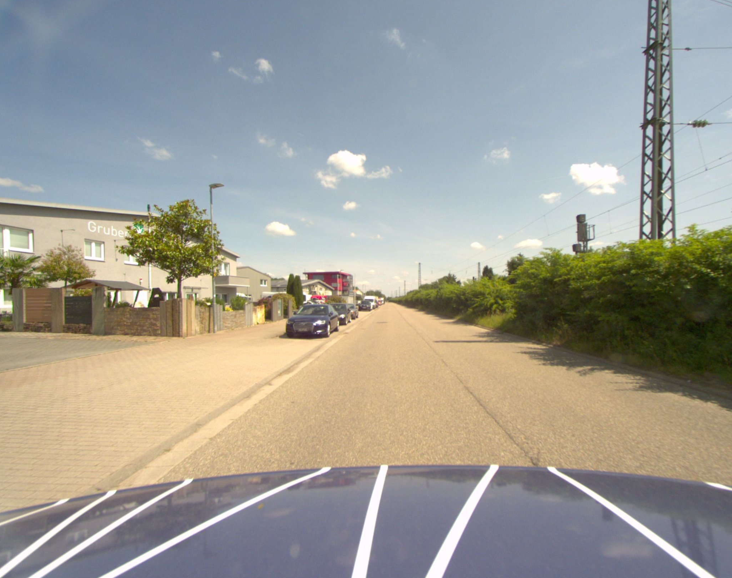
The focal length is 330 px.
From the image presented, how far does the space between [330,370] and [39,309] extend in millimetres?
14622

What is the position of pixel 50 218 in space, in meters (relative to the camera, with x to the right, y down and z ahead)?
(-17.53, -3.85, 19.52)

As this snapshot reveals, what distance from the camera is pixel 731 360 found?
4.95 m

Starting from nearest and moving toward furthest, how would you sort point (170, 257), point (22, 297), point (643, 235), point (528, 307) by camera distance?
point (643, 235) < point (528, 307) < point (170, 257) < point (22, 297)

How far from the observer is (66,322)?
14257mm

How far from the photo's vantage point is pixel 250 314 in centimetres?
1899

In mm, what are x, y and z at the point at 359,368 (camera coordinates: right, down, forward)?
(-139, 1987, 8070)

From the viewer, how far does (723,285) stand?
518 centimetres

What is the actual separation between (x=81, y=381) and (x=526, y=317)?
13.9 meters

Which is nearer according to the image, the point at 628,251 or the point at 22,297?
the point at 628,251

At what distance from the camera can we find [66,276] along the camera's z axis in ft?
51.0

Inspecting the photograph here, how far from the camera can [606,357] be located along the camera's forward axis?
7202mm

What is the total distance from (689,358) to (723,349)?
1.66 feet

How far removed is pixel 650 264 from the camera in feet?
21.0

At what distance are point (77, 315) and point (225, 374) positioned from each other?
11.0 meters

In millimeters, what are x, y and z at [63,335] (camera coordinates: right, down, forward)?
(-12496, 1975, 14248)

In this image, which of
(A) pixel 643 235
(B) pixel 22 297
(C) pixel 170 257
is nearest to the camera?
(A) pixel 643 235

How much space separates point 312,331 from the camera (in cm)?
1341

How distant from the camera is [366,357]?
9566mm

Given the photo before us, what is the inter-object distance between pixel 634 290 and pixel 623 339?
1461mm

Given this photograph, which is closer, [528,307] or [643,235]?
[643,235]

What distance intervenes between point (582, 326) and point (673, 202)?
191 inches
